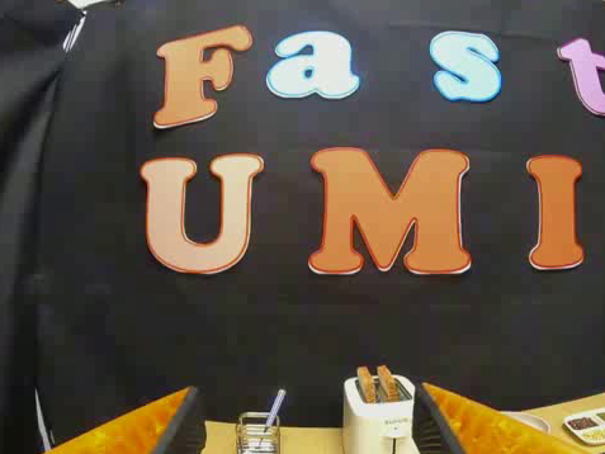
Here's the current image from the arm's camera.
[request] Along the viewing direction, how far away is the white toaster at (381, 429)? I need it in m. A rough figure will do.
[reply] roughly 0.53 m
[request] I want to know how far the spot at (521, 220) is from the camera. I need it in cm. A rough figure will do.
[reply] roughly 86 cm
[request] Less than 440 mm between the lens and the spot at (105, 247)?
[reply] nope
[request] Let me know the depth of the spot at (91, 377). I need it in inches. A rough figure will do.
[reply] roughly 34 in
